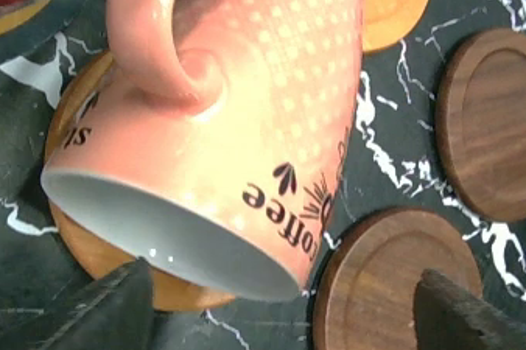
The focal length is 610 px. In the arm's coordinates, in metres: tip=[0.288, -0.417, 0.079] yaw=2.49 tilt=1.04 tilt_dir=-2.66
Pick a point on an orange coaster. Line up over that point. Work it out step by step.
Orange coaster: at (98, 257)
Going straight down, the gripper lands at: (278, 280)
Error right in the picture ~ -0.026 m
Error up in the picture ~ 0.003 m
Picture right, in the arm's axes = (cos(yaw), sin(yaw)) = (cos(2.49), sin(2.49)) = (-0.795, 0.606)
Picture up, in the arm's axes = (-sin(yaw), cos(yaw)) = (-0.606, -0.795)
Move = error right * picture right + error up * picture up = -0.026 * (-0.795, 0.606) + 0.003 * (-0.606, -0.795) = (0.019, -0.018) m
New position = tip + move = (0.288, -0.417) + (0.019, -0.018) = (0.307, -0.435) m
Length of the move = sqrt(0.019**2 + (-0.018)**2) = 0.026 m
Lined up before the move (within 0.02 m)? 0.026 >= 0.02, so no
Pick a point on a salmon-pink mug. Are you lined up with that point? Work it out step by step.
Salmon-pink mug: at (201, 159)
Going straight down, the gripper lands at: (278, 280)
Error right in the picture ~ -0.028 m
Error up in the picture ~ 0.027 m
Picture right, in the arm's axes = (cos(yaw), sin(yaw)) = (cos(2.49), sin(2.49)) = (-0.795, 0.606)
Picture up, in the arm's axes = (-sin(yaw), cos(yaw)) = (-0.606, -0.795)
Move = error right * picture right + error up * picture up = -0.028 * (-0.795, 0.606) + 0.027 * (-0.606, -0.795) = (0.006, -0.038) m
New position = tip + move = (0.288, -0.417) + (0.006, -0.038) = (0.294, -0.455) m
Length of the move = sqrt(0.006**2 + (-0.038)**2) = 0.038 m
Lined up (within 0.02 m)? 0.038 >= 0.02, so no
